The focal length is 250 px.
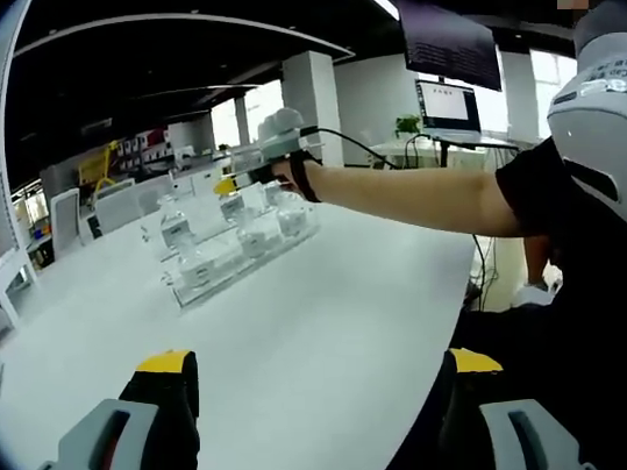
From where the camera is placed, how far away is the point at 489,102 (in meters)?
3.146

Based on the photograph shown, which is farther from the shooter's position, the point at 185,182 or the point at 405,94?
the point at 405,94

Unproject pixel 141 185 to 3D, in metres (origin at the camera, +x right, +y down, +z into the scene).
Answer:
(-0.851, -0.243, 0.981)

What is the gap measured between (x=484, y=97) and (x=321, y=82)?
3.123m

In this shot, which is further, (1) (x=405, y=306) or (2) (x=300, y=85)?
(2) (x=300, y=85)

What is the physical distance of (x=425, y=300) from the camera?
292 millimetres

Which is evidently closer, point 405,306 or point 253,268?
point 405,306

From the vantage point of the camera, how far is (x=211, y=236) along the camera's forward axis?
404 mm

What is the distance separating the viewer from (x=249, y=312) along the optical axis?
1.048 ft

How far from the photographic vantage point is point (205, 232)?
1.315 feet

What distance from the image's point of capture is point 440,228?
0.323m

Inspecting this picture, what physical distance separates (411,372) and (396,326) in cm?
6.9

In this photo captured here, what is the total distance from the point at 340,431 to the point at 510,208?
1.039 ft

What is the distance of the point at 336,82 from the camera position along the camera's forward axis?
4.937 meters

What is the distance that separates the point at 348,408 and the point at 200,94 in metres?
6.891

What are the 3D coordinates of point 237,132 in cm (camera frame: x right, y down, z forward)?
(-197.7, -267.3, 580.1)

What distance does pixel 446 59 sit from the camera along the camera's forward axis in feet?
2.273
